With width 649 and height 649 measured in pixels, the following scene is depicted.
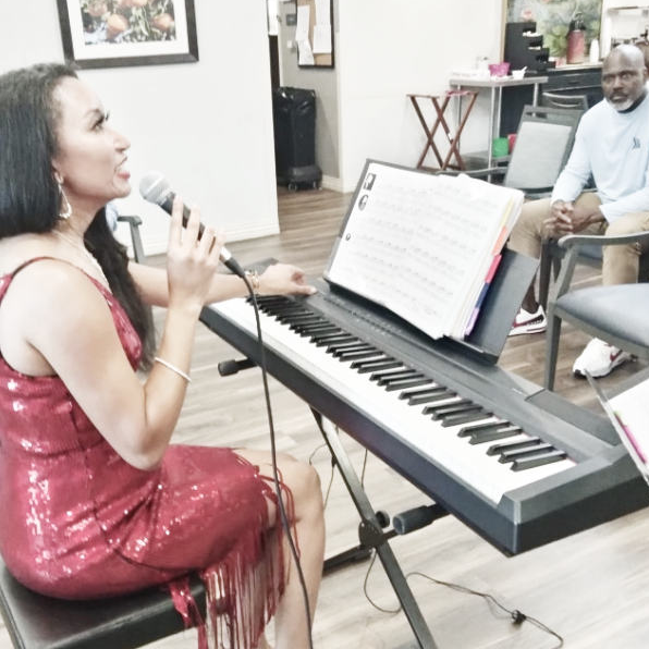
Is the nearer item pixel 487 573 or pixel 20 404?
pixel 20 404

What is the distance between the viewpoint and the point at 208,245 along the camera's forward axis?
1259mm

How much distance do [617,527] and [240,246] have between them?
3653 millimetres

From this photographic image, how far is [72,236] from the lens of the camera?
1.32 m

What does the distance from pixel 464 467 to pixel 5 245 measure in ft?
2.52

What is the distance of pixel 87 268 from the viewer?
130 centimetres

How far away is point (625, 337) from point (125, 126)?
3.52 metres

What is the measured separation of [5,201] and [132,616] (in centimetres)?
66

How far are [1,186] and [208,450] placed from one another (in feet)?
1.98

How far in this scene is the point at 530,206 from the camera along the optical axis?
3682 mm

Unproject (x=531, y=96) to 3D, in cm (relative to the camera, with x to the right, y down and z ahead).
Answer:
(187, -206, 749)

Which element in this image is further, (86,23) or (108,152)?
(86,23)

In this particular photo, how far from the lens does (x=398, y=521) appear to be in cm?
121

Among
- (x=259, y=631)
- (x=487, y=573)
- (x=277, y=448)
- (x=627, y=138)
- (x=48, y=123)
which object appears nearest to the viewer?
(x=48, y=123)

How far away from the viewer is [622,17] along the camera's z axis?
8251 mm

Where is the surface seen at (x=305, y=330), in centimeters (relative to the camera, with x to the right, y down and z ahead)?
(-4, 1, 166)

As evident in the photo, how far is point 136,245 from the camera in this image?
11.1 ft

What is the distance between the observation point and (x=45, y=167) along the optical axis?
121 centimetres

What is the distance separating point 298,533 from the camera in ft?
4.89

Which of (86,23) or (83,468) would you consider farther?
(86,23)

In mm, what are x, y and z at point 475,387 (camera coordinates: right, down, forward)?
(249, 104, 1358)

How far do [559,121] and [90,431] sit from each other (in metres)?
3.32

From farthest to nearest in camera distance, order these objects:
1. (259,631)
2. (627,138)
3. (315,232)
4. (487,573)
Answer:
(315,232)
(627,138)
(487,573)
(259,631)
